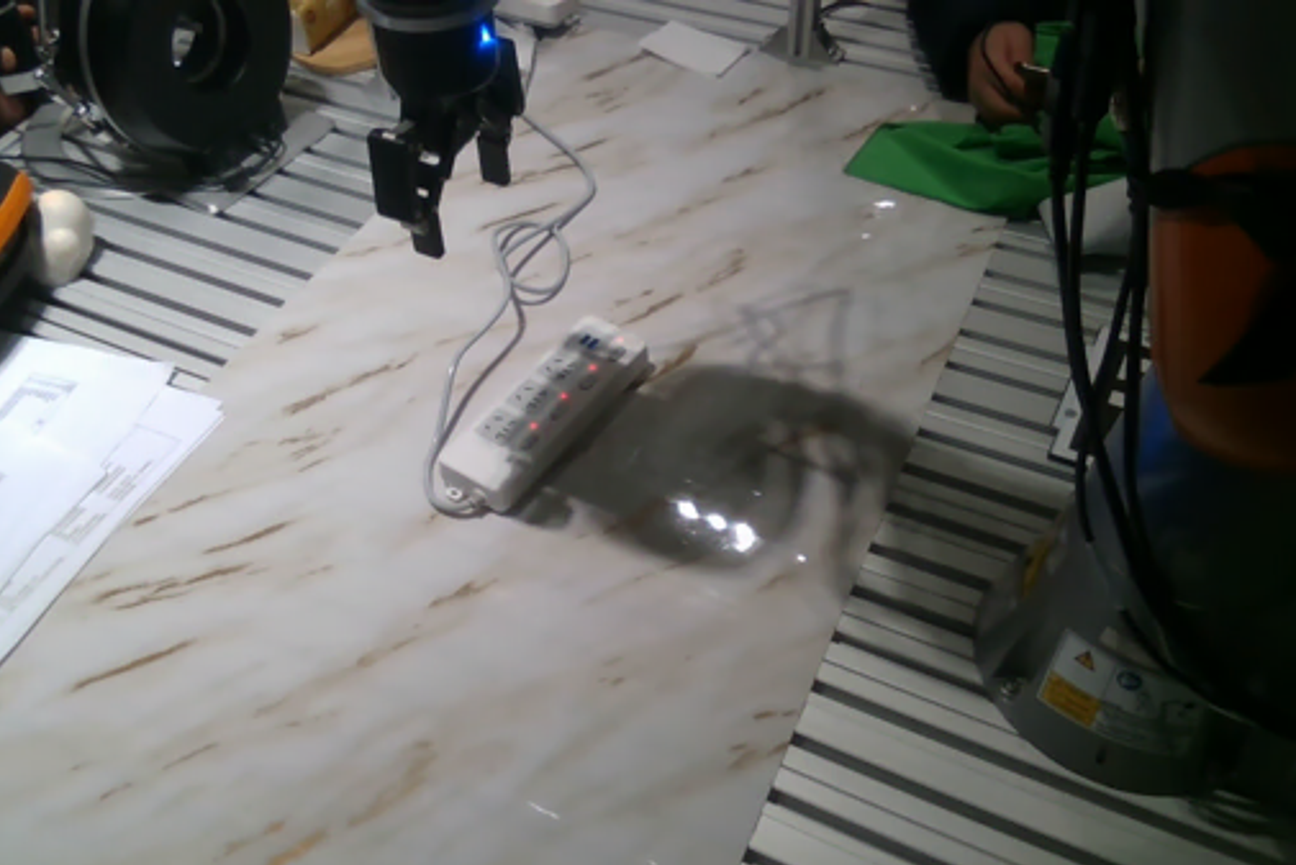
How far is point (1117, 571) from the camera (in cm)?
68.5
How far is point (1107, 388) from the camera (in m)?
0.72
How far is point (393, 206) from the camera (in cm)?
76.2
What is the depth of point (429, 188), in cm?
77.0
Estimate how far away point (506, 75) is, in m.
0.81
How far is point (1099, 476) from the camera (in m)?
0.70
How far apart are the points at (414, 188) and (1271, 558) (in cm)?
55.1
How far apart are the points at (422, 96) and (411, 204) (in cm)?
6.7
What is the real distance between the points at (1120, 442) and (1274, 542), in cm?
9.7
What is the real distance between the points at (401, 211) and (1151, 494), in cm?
48.7
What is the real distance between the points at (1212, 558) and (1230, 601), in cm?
2.7
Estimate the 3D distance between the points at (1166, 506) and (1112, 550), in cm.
3.9
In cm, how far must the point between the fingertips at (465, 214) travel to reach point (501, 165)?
4.6
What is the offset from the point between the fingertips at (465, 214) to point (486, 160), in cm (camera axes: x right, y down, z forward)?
1.3, -4.2, 1.4
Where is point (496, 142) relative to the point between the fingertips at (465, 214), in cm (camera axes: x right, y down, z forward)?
2.2, -5.1, -0.2
